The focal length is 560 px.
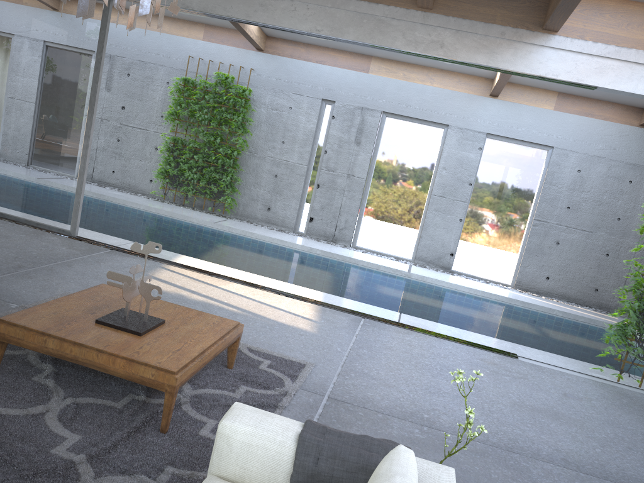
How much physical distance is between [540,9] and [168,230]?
19.0ft

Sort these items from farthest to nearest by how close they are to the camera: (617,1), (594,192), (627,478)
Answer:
(594,192) → (617,1) → (627,478)

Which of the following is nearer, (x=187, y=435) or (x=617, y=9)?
(x=187, y=435)

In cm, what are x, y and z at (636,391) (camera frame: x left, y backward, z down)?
(-310, -550, 148)

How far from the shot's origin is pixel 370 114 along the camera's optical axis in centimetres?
980

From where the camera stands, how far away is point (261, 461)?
7.07 ft

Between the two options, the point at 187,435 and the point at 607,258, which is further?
the point at 607,258

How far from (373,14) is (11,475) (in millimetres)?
4823

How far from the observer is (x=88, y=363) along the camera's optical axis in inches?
116

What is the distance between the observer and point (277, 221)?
10.4 meters

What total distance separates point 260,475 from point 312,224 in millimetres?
8159

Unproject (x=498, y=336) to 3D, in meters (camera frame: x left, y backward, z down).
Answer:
(-2.09, -6.61, 1.12)

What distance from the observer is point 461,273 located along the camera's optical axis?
9.84 meters

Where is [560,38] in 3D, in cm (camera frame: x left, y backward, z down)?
(-221, -517, -189)

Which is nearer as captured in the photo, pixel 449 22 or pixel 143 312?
pixel 143 312

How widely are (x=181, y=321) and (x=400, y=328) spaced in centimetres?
282

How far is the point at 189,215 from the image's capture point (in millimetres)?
9735

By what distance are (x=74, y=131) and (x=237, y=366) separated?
156 inches

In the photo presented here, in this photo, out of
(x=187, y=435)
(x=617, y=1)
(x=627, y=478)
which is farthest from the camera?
(x=617, y=1)

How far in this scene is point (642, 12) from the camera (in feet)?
16.5

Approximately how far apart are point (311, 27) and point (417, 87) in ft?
14.3

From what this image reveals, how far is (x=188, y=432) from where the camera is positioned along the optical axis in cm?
298

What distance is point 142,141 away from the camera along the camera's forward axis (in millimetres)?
10680
